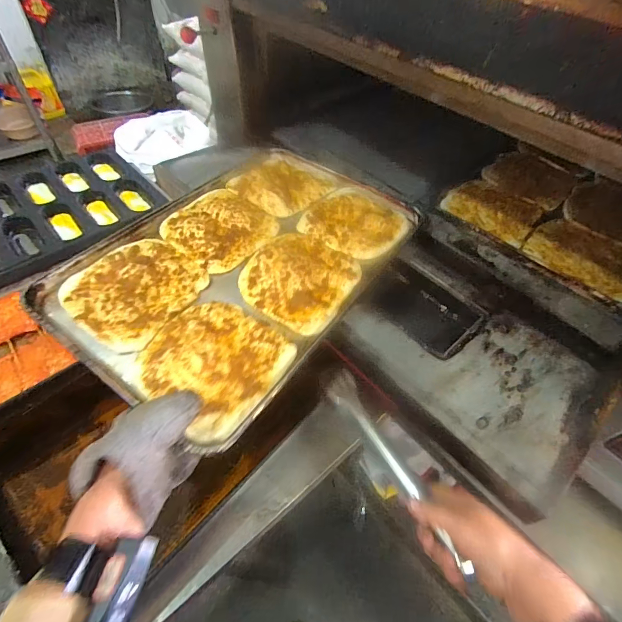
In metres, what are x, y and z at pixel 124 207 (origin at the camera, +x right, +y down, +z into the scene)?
(-0.545, -0.302, 1.047)

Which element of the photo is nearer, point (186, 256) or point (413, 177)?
point (186, 256)

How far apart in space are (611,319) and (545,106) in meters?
0.391

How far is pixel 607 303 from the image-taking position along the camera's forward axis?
0.585m

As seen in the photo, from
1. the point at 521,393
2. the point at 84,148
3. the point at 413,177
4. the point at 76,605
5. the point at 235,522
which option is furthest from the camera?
the point at 84,148

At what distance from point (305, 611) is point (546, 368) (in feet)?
3.304

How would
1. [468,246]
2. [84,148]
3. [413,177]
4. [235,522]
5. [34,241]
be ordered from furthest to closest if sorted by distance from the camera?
[84,148]
[34,241]
[413,177]
[468,246]
[235,522]

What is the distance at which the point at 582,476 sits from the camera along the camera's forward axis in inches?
25.25

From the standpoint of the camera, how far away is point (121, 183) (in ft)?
3.575

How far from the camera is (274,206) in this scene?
0.704 meters

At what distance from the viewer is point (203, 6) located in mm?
787

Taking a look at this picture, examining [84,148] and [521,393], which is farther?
[84,148]

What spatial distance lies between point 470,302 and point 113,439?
54.7 cm

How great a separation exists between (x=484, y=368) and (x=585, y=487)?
35.6 centimetres

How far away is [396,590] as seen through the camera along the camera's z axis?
1.049 meters

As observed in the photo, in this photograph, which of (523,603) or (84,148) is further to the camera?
(84,148)

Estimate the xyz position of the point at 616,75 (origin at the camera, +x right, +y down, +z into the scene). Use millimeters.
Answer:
(300, -231, 353)

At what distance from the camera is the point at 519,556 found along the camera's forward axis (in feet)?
1.072

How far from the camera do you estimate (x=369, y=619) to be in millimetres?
1034

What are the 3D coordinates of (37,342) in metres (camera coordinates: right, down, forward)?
(-0.534, 0.062, 0.701)

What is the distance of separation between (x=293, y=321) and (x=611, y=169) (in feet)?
1.498

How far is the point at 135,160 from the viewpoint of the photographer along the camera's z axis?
4.074 ft

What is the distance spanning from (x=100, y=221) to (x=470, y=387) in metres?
1.010
